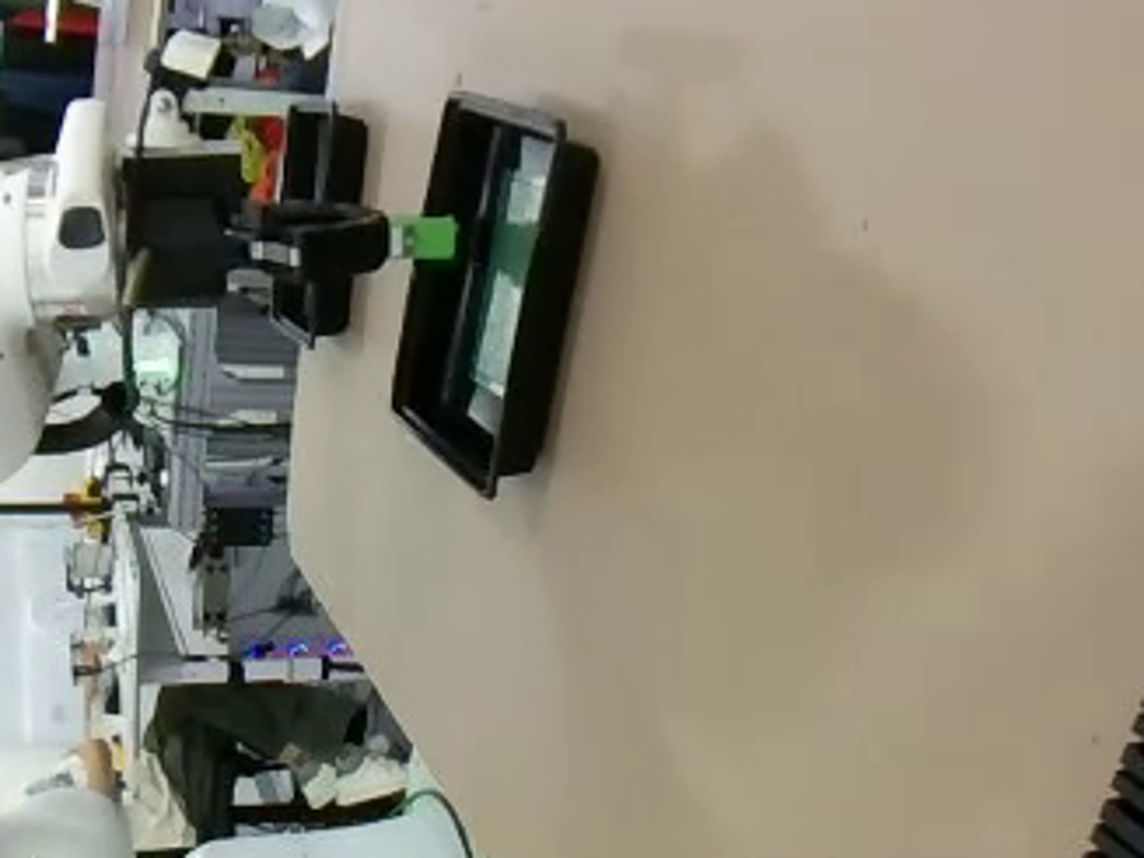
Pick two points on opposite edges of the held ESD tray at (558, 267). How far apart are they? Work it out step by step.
Real size ~ 20.0 cm
Edges: (456, 475), (527, 110)
Size in pixels = sqrt((527 - 456)**2 + (475 - 110)**2) = 372 px
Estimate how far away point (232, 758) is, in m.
3.24
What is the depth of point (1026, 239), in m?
0.33
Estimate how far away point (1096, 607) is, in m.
0.32
